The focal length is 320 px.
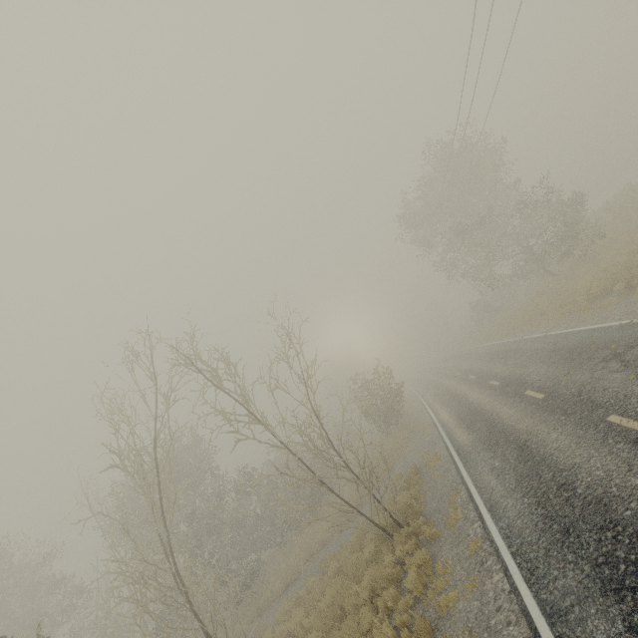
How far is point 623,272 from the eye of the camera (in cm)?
1272

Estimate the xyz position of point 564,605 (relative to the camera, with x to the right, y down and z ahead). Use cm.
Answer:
(363, 424, 471)

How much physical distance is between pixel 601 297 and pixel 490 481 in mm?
11352

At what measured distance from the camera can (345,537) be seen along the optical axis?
16.6 meters

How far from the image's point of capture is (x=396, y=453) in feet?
71.3

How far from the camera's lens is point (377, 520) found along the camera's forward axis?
1312 centimetres

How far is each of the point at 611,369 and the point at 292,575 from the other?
59.9ft

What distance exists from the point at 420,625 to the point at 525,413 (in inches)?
275

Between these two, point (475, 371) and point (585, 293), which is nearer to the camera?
point (585, 293)

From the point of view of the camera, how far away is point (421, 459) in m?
16.5

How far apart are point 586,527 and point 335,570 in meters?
11.1

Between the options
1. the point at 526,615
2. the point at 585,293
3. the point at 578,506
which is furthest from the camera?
the point at 585,293

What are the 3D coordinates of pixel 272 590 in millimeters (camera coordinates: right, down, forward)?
(-2734, 16020, 18812)

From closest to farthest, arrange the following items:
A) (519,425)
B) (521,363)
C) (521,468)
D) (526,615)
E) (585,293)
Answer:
1. (526,615)
2. (521,468)
3. (519,425)
4. (521,363)
5. (585,293)

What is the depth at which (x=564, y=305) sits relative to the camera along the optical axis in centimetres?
1767

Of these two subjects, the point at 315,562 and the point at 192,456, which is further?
the point at 192,456

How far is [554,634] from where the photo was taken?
4.53 m

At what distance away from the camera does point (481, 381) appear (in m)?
18.0

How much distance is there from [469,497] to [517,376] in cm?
676

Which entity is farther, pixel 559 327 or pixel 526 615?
pixel 559 327

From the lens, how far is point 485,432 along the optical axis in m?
12.0

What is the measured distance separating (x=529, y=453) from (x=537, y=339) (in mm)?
10114

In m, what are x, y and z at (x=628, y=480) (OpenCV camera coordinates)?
(5.27, 2.76, 5.43)
